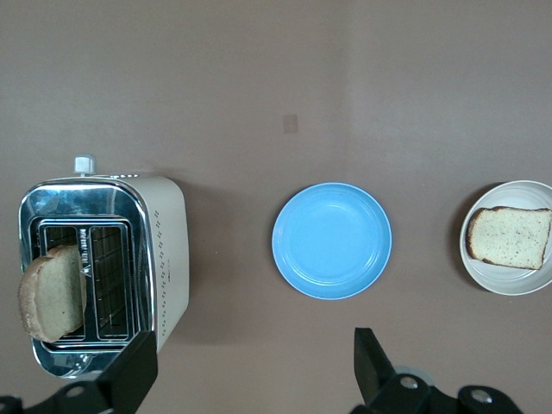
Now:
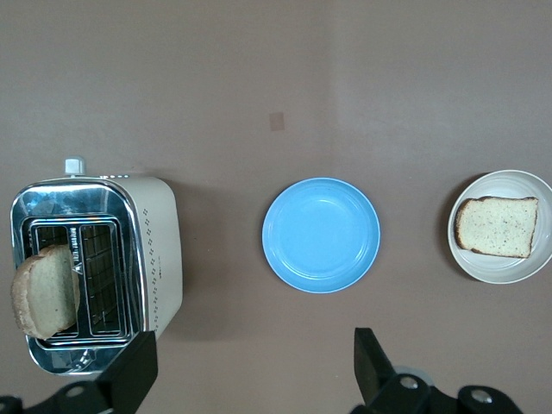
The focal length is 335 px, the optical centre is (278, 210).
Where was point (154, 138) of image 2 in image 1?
[165, 137]
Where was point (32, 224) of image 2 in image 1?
[40, 224]
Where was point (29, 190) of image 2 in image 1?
[39, 188]
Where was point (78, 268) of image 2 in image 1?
[86, 270]
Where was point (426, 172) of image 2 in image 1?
[440, 179]
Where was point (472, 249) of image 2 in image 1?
[483, 259]
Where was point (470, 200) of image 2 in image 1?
[483, 210]
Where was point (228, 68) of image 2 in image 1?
[242, 68]
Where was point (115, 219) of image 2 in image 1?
[126, 221]
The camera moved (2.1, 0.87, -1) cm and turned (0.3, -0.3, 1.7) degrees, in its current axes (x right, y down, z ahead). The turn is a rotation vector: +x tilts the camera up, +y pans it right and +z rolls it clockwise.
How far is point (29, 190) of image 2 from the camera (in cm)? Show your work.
Same point in image 1: (39, 188)
Lens distortion: small
Without the rotation = (39, 188) rotated by (-0.3, 0.3, -1.7) degrees = (41, 197)
Shift in x = 41 - 29 = 12 px
Pixels from centre = 41 - 278 = -237 px
Depth = (focal length * move right - pixels from centre * move ahead) / shift = (335 * 2.1 - (-237) * (-1)) / 12 = (703.5 - 237) / 12 = 466.5 / 12 = 38.9 cm
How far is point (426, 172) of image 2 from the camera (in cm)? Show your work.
Same point in image 1: (440, 179)
Lens distortion: small
Without the rotation = (440, 179) rotated by (-0.3, 0.3, -1.7) degrees = (441, 176)
Shift in x = 441 - 426 = 15 px
Pixels from centre = 441 - 278 = 163 px
Depth = (focal length * move right - pixels from centre * move ahead) / shift = (335 * 2.1 - 163 * (-1)) / 15 = (703.5 - (-163)) / 15 = 866.5 / 15 = 57.8 cm
